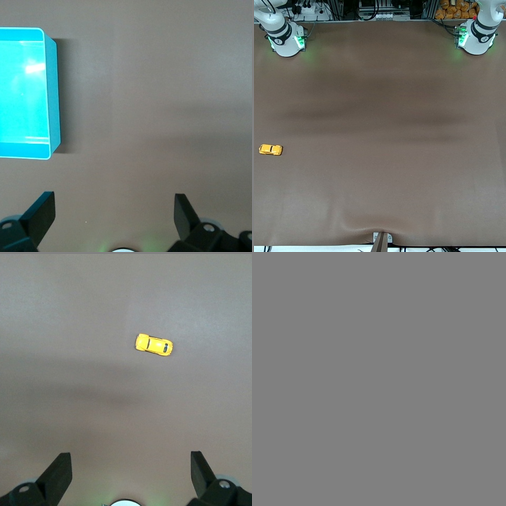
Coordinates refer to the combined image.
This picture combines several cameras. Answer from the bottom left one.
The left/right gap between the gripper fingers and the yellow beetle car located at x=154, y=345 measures 40 millimetres right.
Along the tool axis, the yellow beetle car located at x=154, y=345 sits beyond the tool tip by 403 millimetres.
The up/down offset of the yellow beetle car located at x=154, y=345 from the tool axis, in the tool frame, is 109 millimetres up.
